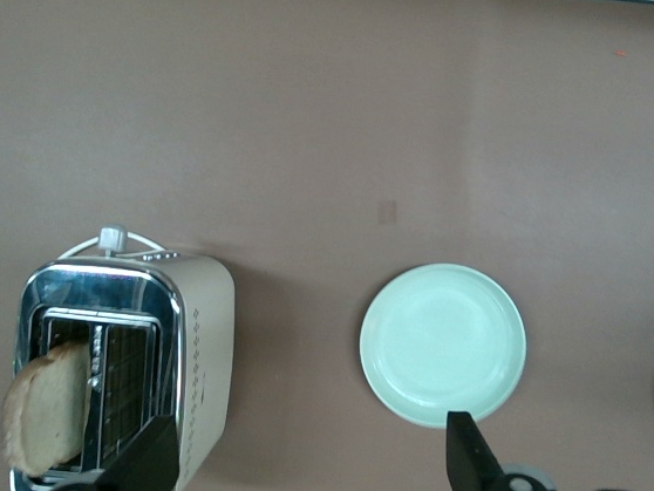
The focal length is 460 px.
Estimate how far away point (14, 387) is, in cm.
36.1
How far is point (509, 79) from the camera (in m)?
0.557
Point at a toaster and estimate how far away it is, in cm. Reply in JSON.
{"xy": [150, 311], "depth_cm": 39.4}
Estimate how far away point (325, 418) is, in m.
0.580
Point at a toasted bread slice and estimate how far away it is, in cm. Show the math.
Position in the image: (43, 414)
Endpoints: (42, 474), (48, 353)
Size in pixels = sqrt((48 - 42)^2 + (474 - 353)^2) = 121 px
Actual size ≈ 10.0 cm
Distance = focal length * actual size / size in pixels = 460 * 10.0 / 121 = 38.0 cm
